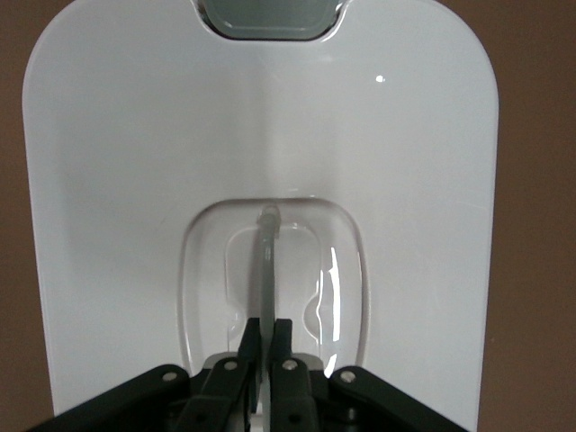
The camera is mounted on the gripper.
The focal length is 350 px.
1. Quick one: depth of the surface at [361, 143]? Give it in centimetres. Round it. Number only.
18
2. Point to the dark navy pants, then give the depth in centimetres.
not in frame
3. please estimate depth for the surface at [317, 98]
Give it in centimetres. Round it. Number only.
17
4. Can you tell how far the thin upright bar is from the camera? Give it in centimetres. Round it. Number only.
17
